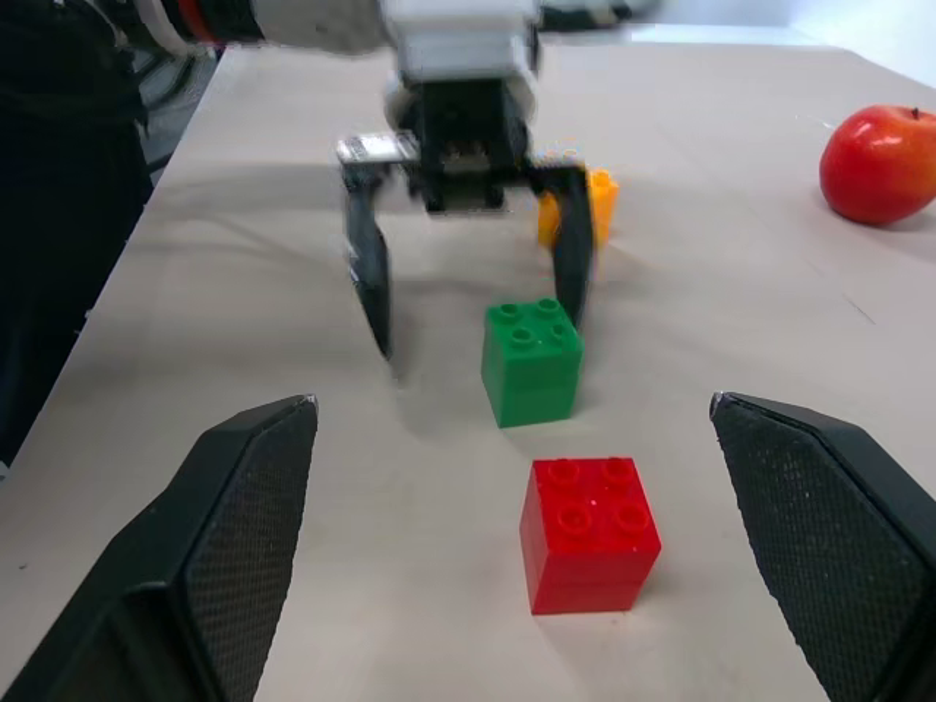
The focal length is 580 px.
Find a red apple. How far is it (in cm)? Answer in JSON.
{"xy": [881, 164], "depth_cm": 34.8}
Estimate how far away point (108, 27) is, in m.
0.271
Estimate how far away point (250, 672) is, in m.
0.070
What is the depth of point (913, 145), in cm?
33.8
